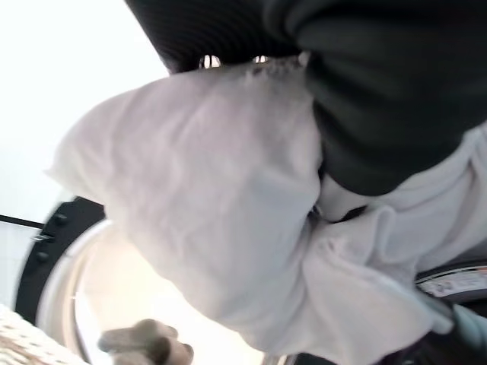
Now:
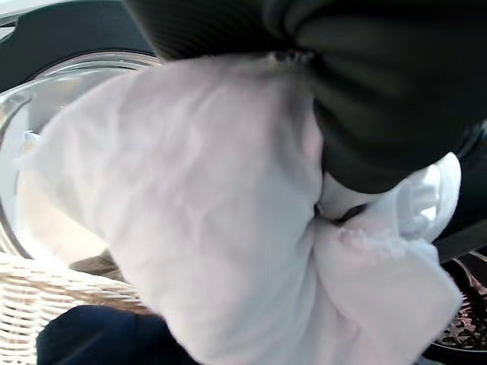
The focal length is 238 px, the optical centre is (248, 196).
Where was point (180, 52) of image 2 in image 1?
on the gripper
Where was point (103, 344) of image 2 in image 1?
out of view
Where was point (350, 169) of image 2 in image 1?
on the gripper
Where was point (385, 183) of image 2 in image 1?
on the gripper
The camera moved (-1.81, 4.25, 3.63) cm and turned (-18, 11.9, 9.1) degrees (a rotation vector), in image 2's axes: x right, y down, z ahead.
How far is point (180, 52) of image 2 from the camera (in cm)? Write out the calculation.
In image 1: it moves with the camera, so can't triangulate
Depth: about 6.9 cm
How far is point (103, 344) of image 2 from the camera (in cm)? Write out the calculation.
In image 1: out of view, so can't triangulate
Depth: about 14.8 cm
